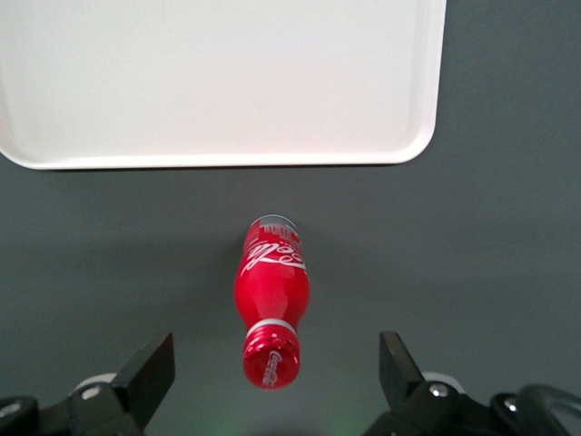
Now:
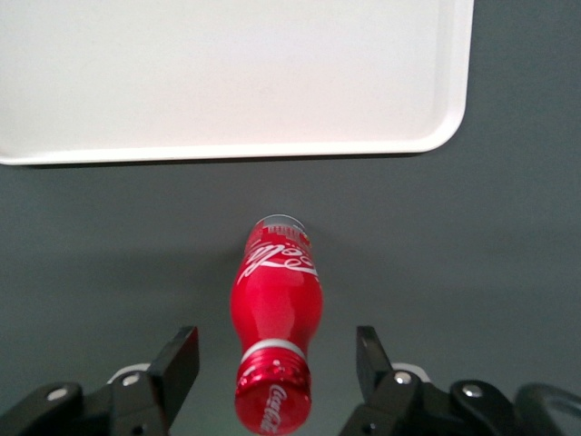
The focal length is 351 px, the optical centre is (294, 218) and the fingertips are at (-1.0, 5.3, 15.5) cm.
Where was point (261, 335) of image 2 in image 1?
[261, 316]
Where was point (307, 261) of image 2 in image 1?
[297, 257]
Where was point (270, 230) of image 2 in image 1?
[266, 229]
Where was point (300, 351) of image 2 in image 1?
[291, 328]
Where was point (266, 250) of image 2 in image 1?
[263, 248]
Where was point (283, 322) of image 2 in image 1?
[278, 305]
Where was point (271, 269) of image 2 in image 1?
[268, 264]
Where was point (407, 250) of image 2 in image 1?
[386, 245]
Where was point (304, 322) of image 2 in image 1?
[295, 306]
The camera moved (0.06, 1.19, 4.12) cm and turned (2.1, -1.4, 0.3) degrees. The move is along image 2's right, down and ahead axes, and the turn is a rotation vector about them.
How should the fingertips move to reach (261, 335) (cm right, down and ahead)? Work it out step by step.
Match in image 1: (261, 316)
Lens distortion: small
Corrected for the turn = (261, 316) rotated by (-2.1, 1.4, -0.3) degrees = (270, 330)
Shift in x = 270 - 261 = 9 px, too small to triangulate
Depth ~ 14.9 cm
Right of the camera = (x - centre x) * depth / focal length = (261 - 294) * 14.9 / 351 = -1.4 cm
Down from the camera = (y - centre y) * depth / focal length = (335 - 218) * 14.9 / 351 = 5.0 cm
Offset = (right, down, depth) - fingertips = (-1.4, 5.0, 14.9) - (-1.0, 5.3, 15.5) = (-0.4, -0.3, -0.6) cm
Would closing now pinch that exact spot? yes
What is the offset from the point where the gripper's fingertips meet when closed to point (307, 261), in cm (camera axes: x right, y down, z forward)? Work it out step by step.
Match in image 1: (297, 257)
Lens distortion: small
Corrected for the turn = (297, 257) rotated by (-2.1, 1.4, -0.3) degrees = (306, 270)
Shift in y = 270 - 261 = 9 px, too small to triangulate
Depth ~ 19.6 cm
Right of the camera = (x - centre x) * depth / focal length = (307 - 294) * 19.6 / 351 = 0.7 cm
Down from the camera = (y - centre y) * depth / focal length = (261 - 218) * 19.6 / 351 = 2.4 cm
Offset = (right, down, depth) - fingertips = (0.7, 2.4, 19.6) - (-1.0, 5.3, 15.5) = (1.7, -2.9, 4.1) cm
Would closing now pinch that exact spot? no
